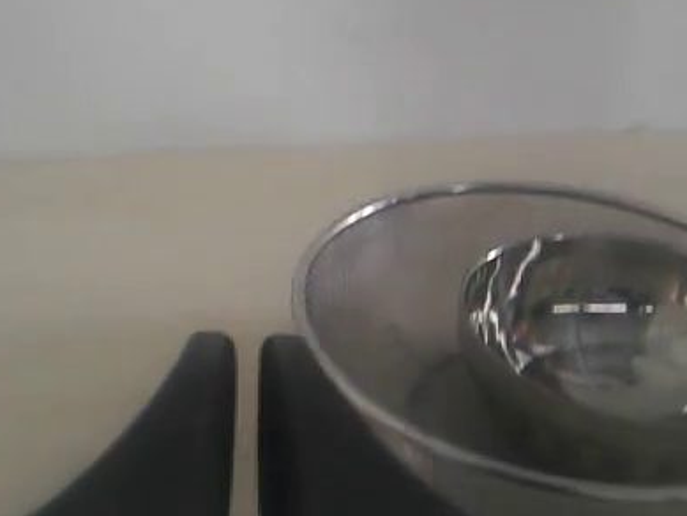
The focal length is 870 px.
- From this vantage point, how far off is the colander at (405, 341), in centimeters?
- 45.9 centimeters
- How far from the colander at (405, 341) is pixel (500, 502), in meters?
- 0.154 meters
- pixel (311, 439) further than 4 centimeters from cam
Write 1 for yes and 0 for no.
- 1
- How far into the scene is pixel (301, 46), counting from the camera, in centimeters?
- 67.3 centimeters
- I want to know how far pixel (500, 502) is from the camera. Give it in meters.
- 0.311 meters
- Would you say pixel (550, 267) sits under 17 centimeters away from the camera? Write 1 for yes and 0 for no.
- 0
